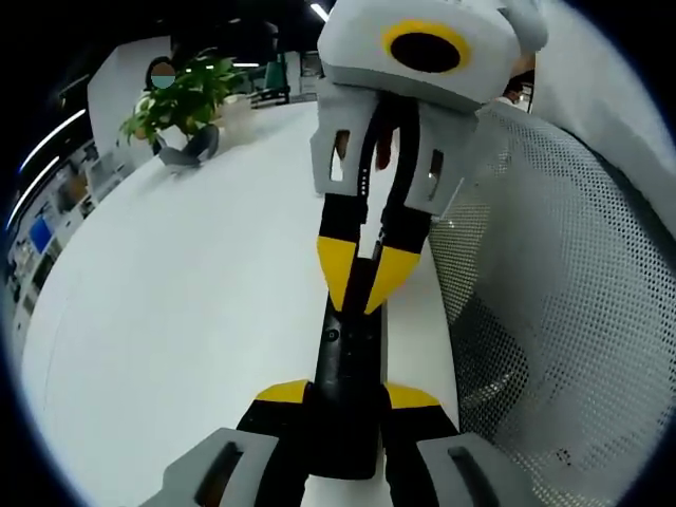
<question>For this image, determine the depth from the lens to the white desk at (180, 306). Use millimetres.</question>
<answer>160 millimetres, roughly.</answer>
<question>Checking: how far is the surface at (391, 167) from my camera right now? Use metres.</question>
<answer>Roughly 0.333 metres.</answer>
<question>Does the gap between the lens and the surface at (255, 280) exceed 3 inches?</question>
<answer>Yes</answer>
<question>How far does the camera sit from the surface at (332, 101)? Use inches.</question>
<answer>3.5 inches, roughly.</answer>
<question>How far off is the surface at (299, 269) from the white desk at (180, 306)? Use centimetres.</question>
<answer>It's about 12.1 centimetres.</answer>
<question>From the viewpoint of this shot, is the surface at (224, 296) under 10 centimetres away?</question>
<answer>No</answer>
